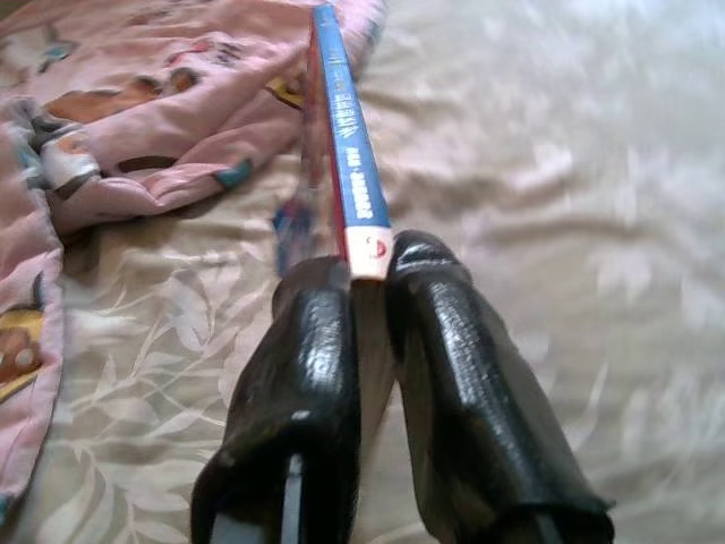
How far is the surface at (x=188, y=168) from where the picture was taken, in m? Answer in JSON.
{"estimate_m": 0.371}
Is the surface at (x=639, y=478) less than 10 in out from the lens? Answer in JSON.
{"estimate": true}
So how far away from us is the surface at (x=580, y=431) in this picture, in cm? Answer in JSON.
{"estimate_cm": 20.9}
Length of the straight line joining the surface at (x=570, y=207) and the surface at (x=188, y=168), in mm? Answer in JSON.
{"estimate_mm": 292}
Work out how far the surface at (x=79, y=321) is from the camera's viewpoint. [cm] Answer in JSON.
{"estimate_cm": 30.5}
